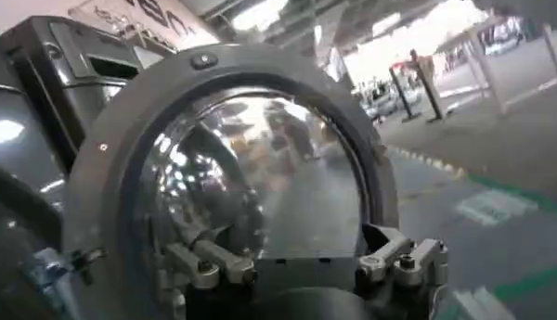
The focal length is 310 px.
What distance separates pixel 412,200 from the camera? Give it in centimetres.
about 174.9 centimetres

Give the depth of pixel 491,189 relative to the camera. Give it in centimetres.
about 138.5 centimetres

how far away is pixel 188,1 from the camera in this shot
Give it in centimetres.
about 529.7 centimetres

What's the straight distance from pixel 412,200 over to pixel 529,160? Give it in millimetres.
about 593 millimetres

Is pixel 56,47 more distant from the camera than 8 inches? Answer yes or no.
yes

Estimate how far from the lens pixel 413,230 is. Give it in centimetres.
about 139.9 centimetres

